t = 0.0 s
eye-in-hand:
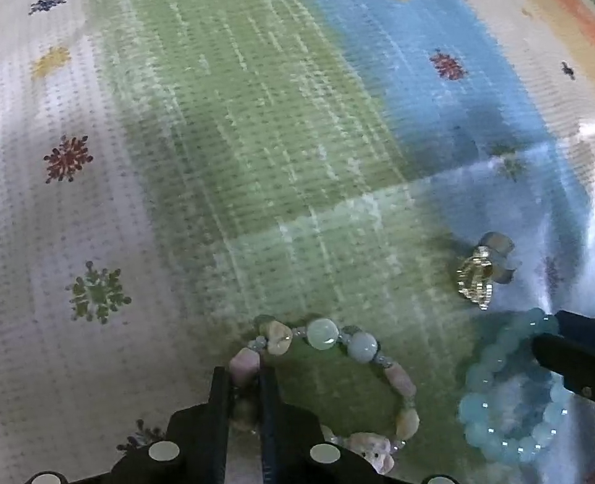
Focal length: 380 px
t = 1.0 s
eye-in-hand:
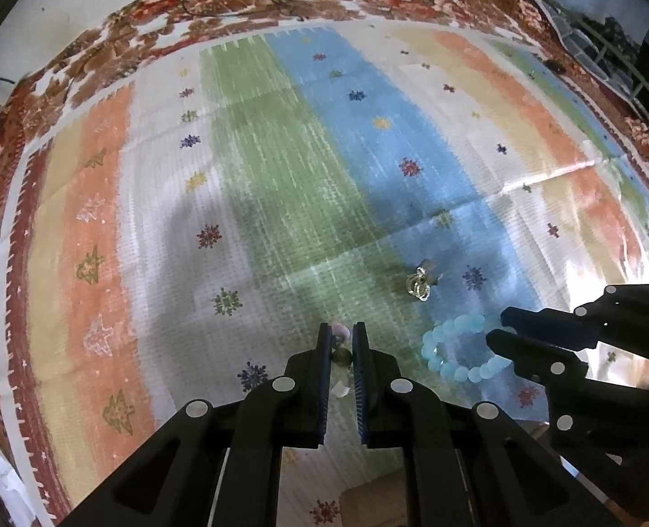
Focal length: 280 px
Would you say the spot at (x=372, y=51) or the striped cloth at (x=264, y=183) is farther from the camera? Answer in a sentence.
Comparing the striped cloth at (x=264, y=183) and the spot at (x=372, y=51), the more distant object is the spot at (x=372, y=51).
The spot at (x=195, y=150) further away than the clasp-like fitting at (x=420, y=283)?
yes
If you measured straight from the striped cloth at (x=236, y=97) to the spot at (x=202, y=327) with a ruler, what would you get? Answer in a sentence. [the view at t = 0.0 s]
In the real scene, the striped cloth at (x=236, y=97) and the spot at (x=202, y=327) are separated by 93 millimetres, point to point.
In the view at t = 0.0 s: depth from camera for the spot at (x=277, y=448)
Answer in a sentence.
The photo places the spot at (x=277, y=448) at a depth of 76 millimetres.
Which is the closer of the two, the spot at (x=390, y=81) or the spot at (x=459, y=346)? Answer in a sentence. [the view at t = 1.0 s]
The spot at (x=390, y=81) and the spot at (x=459, y=346) differ in depth, and the closer of them is the spot at (x=459, y=346).
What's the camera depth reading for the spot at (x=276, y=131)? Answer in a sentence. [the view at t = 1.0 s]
Judging by eye, the spot at (x=276, y=131) is 253 millimetres from the camera.
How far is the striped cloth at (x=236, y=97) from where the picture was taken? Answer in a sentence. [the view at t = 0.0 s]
Measured from the camera, the striped cloth at (x=236, y=97) is 148 millimetres away.
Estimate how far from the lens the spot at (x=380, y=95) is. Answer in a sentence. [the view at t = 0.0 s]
The spot at (x=380, y=95) has a depth from the camera of 161 millimetres.
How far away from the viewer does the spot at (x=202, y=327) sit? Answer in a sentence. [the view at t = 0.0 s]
The camera is separated from the spot at (x=202, y=327) by 119 millimetres.
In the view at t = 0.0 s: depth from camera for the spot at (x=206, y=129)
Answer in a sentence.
The z-distance from the camera to the spot at (x=206, y=129) is 141 millimetres.
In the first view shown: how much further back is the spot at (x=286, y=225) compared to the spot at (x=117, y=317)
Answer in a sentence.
The depth of the spot at (x=286, y=225) minus the depth of the spot at (x=117, y=317) comes out to 21 millimetres.
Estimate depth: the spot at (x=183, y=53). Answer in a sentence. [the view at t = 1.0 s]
The spot at (x=183, y=53) is at a depth of 321 millimetres.
